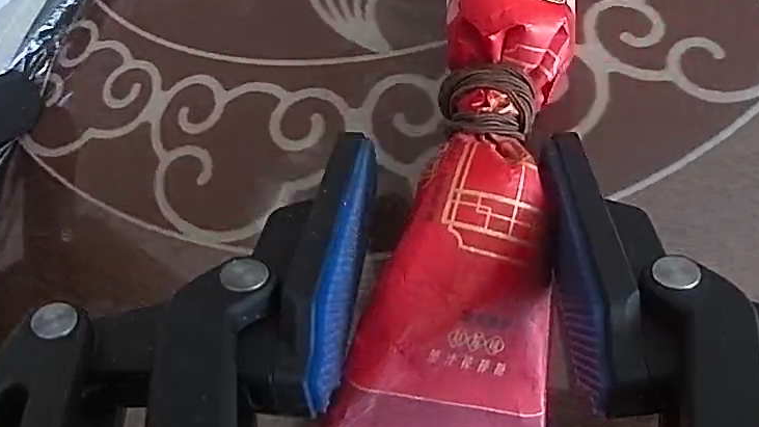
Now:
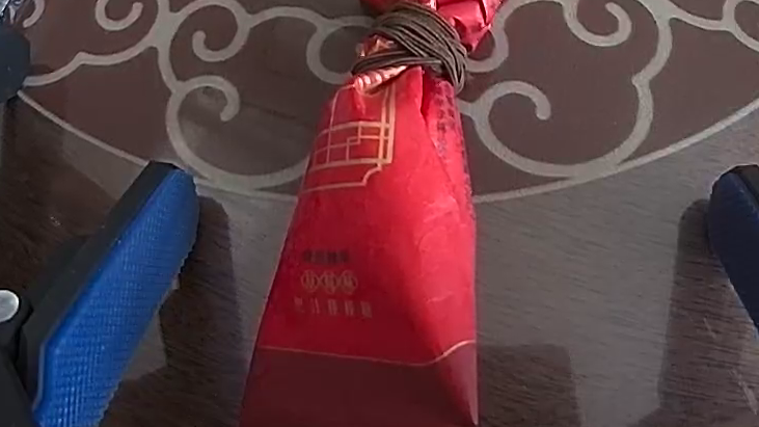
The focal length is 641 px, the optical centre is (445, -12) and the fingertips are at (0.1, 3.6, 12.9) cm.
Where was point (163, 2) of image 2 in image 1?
[157, 82]
